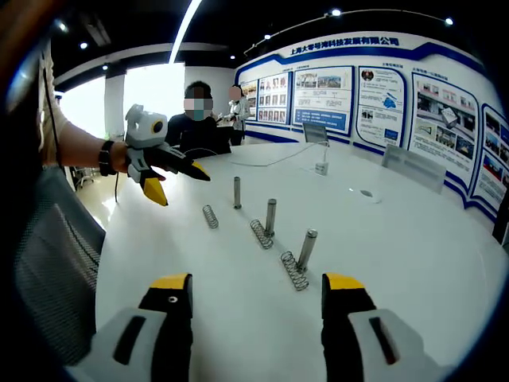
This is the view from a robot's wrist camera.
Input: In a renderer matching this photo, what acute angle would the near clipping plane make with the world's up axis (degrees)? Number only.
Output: 25
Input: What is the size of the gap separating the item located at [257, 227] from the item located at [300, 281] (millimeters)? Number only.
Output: 21
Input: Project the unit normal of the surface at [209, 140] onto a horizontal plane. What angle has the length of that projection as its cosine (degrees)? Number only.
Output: 18
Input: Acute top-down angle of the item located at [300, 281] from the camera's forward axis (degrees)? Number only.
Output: 13
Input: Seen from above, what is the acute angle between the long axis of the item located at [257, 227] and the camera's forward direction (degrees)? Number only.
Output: 24
